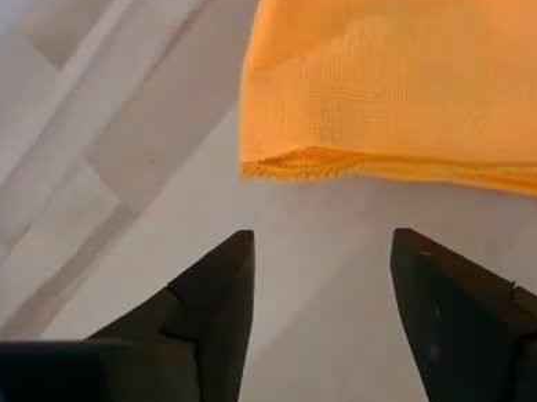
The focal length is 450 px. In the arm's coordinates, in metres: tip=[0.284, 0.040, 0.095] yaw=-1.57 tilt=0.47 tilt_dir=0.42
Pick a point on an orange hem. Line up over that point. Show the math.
Orange hem: at (457, 178)
Where the gripper would land: (347, 234)
Offset right in the image ≈ 0.049 m
Offset up in the image ≈ 0.026 m
Image right, in the arm's axes = (cos(yaw), sin(yaw)) = (cos(-1.57), sin(-1.57)) = (0.001, -1.000)
Image up, in the arm's axes = (-sin(yaw), cos(yaw)) = (1.000, 0.001)
Move = offset right * image right + offset up * image up = 0.049 * (0.001, -1.000) + 0.026 * (1.000, 0.001) = (0.026, -0.049) m
Target = tip + move = (0.284, 0.040) + (0.026, -0.049) = (0.310, -0.009) m
Distance to move = sqrt(0.026^2 + (-0.049)^2) = 0.055 m
Lined up already (within 0.02 m)? 0.055 >= 0.02, so no
